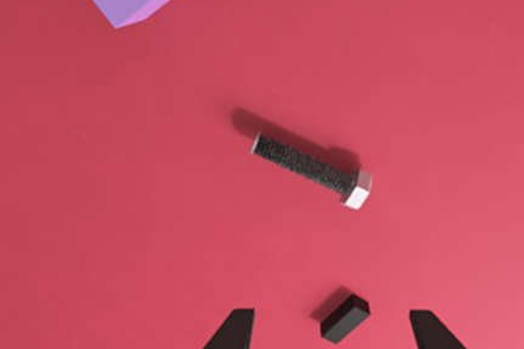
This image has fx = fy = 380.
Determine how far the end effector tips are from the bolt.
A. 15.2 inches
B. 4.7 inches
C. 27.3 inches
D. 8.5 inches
B
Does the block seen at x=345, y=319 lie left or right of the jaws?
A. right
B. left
A
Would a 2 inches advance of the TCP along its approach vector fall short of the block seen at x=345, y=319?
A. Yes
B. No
A
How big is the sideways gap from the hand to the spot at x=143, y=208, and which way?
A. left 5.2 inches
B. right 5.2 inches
A
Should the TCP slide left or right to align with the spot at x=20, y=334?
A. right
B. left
B
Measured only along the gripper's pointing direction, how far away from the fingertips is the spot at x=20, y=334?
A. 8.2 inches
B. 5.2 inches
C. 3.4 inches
B
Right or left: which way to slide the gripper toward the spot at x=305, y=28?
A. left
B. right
A
